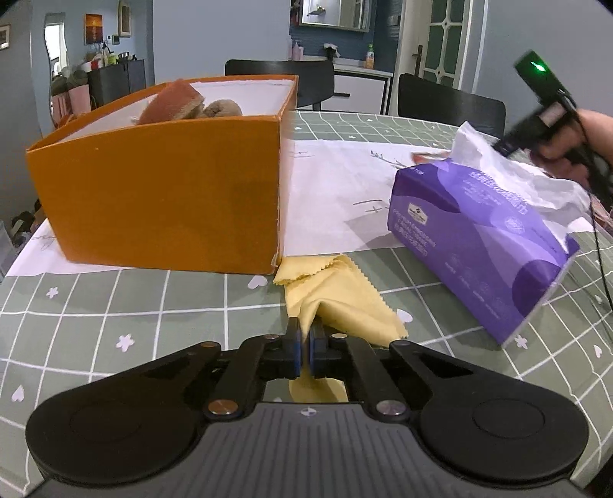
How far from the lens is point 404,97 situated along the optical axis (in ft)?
2.456

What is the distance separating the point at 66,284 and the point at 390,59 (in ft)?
7.624

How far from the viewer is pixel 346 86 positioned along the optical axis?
1.810 meters

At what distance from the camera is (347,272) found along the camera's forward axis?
18.3 centimetres

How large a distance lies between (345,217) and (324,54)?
2380mm

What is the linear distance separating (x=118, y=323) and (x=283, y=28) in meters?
1.962

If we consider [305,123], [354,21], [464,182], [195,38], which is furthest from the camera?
[354,21]

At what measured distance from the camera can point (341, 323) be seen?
148 millimetres

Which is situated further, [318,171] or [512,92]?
[512,92]

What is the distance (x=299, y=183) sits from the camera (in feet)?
1.103

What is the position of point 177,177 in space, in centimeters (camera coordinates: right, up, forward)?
(-8.0, 4.8, 16.0)

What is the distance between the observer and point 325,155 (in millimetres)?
414

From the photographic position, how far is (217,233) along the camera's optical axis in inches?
7.43

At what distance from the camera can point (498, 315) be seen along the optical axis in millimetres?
162

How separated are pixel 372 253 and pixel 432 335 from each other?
9.1 centimetres

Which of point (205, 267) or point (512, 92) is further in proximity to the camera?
point (512, 92)

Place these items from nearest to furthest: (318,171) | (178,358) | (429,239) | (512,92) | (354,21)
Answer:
(178,358)
(429,239)
(318,171)
(512,92)
(354,21)

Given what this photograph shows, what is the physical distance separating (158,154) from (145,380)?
0.444 ft

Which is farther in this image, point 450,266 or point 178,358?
point 450,266

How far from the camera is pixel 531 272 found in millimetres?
135

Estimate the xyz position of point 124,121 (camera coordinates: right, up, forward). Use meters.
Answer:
(-0.229, 0.167, 0.276)

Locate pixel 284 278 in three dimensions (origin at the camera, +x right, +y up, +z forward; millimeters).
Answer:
(-16, -16, 191)

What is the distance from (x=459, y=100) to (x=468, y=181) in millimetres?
762
